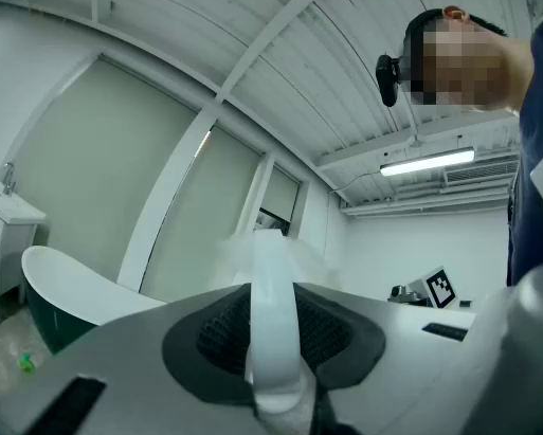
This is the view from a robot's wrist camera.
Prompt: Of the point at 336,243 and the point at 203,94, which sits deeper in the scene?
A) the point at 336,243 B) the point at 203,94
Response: A

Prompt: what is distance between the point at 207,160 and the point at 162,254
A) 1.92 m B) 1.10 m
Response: B

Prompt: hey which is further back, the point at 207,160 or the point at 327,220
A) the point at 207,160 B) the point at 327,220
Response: B

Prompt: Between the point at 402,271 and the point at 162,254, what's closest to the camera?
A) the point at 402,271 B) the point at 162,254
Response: B

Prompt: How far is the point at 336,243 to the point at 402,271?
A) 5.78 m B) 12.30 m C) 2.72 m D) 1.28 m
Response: D

